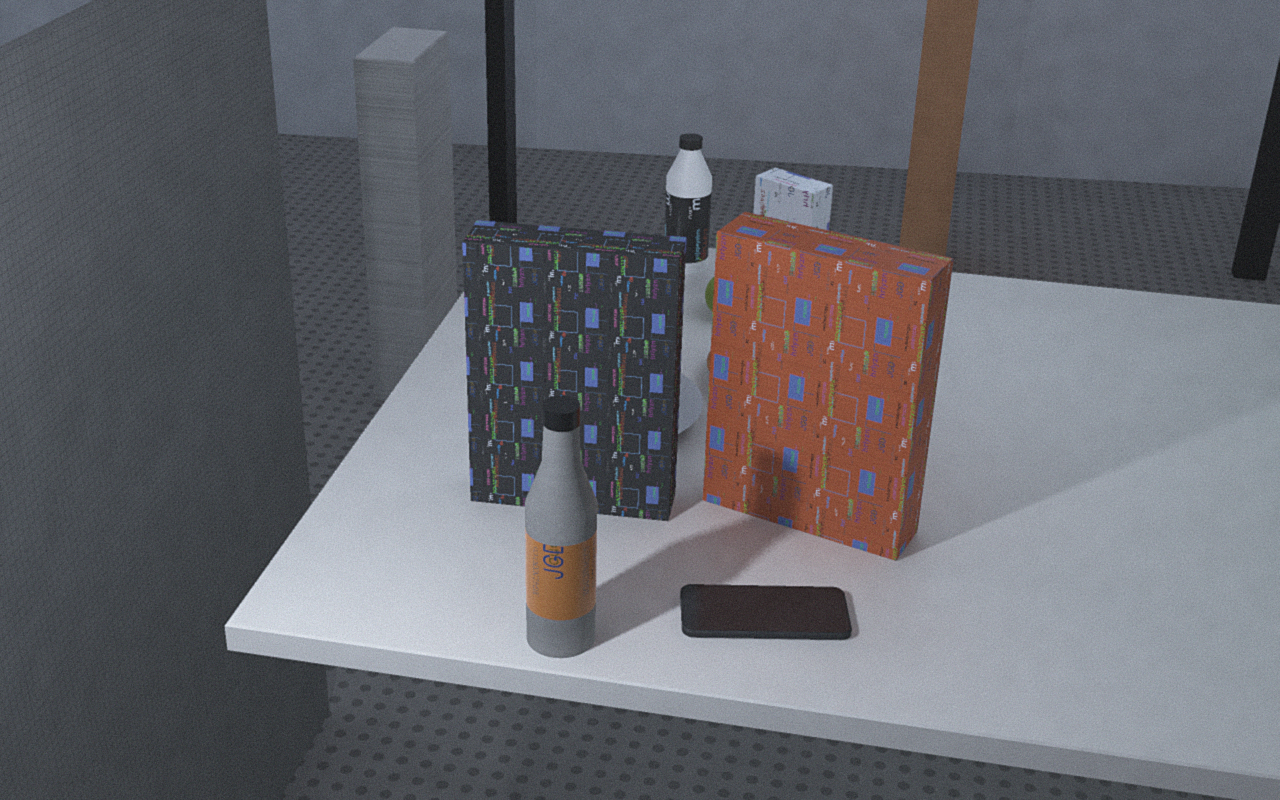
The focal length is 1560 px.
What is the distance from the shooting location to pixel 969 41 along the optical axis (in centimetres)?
397.5

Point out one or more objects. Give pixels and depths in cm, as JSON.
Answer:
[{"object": "box", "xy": [823, 380], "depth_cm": 142.9}]

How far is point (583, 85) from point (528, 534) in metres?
3.978

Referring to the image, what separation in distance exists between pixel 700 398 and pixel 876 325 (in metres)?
0.362

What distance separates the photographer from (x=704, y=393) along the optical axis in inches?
69.16

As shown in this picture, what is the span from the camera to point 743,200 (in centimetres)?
484.5

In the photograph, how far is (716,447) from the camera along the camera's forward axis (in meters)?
1.521

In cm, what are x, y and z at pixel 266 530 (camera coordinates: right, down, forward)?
(-55.3, 19.3, 230.7)

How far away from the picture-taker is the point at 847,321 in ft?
4.562

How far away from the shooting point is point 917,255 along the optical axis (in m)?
1.381

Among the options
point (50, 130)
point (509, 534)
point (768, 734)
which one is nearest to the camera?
point (509, 534)

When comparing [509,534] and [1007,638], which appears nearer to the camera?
[1007,638]

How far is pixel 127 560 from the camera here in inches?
74.23

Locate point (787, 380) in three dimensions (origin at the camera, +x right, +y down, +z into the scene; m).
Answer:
(0.137, -0.018, 1.448)

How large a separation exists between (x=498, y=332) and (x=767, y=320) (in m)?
0.250

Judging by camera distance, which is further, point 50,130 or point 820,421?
point 50,130

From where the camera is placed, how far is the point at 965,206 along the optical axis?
4.849 m

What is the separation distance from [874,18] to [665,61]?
67.7cm
